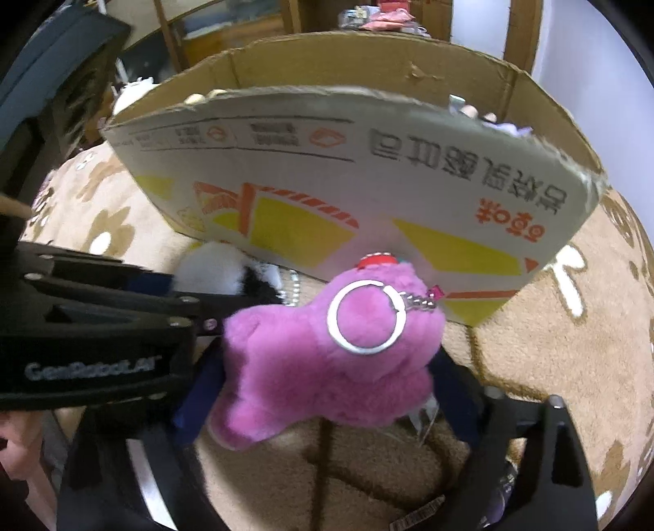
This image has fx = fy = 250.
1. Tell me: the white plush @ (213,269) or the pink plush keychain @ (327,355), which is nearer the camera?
pink plush keychain
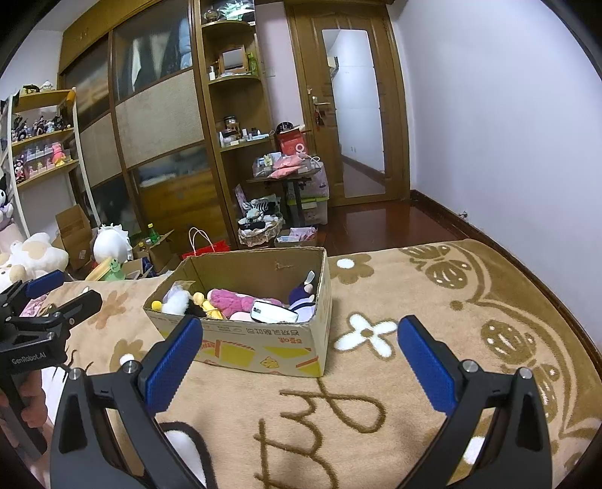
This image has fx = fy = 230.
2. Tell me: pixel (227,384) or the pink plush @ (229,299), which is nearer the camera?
pixel (227,384)
